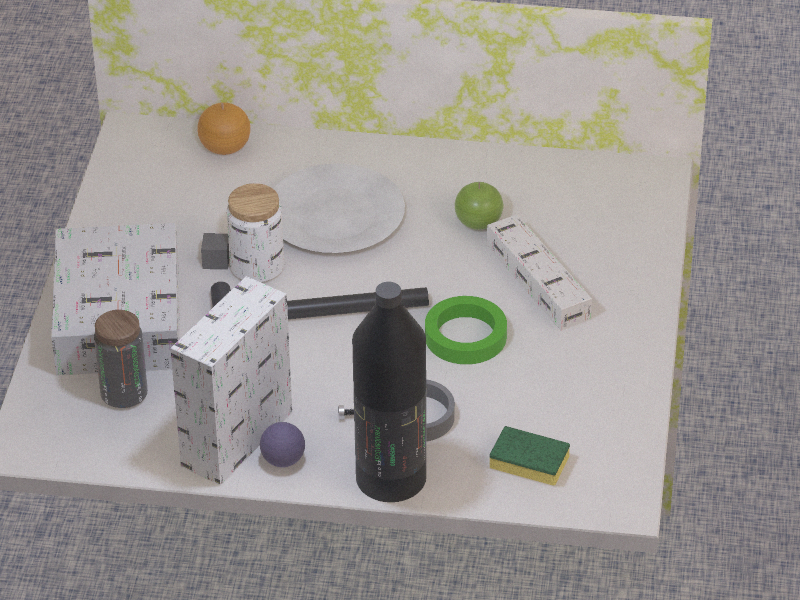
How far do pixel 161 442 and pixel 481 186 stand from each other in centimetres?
60.0

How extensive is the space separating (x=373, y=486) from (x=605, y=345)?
410mm

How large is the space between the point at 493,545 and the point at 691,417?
44.2 cm

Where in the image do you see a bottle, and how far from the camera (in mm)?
(389, 399), 3191 mm

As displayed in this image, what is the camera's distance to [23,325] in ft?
15.233

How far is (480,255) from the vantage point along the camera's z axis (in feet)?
11.990

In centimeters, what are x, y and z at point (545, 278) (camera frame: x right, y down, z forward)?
(19.3, -2.9, 356.0)

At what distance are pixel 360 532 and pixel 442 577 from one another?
0.531 ft

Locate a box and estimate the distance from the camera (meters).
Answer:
[539,272], 3.569 meters

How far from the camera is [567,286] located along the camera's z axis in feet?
11.640

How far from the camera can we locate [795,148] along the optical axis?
4991 mm

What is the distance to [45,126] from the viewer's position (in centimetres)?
505.9

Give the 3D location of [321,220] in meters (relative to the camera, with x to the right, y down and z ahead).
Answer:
(-0.108, -0.110, 3.706)

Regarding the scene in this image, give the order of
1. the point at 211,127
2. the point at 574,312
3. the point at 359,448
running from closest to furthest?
the point at 359,448
the point at 574,312
the point at 211,127

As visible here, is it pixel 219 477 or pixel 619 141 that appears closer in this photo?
pixel 219 477

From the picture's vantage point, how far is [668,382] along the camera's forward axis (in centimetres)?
346.5

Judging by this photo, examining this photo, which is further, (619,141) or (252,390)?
(619,141)

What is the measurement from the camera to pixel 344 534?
426.8cm

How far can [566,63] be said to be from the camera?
3.727 m
